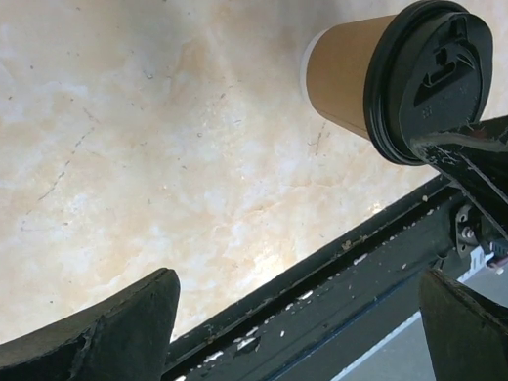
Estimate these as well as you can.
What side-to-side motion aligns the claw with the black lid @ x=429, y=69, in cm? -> Right by 6.8 cm.
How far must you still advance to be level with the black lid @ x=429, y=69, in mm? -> Roughly 120 mm.
